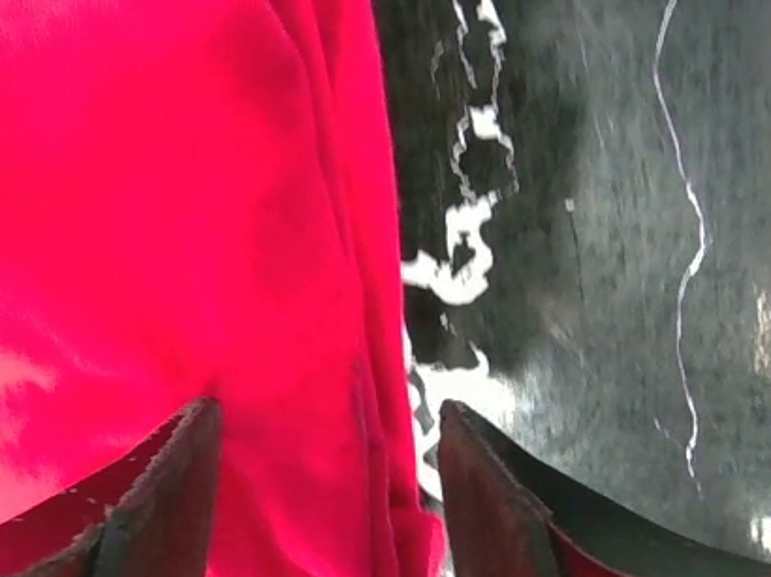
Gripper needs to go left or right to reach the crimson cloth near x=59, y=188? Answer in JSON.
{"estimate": "left"}
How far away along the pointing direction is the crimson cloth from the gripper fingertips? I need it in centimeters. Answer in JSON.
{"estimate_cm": 2.6}
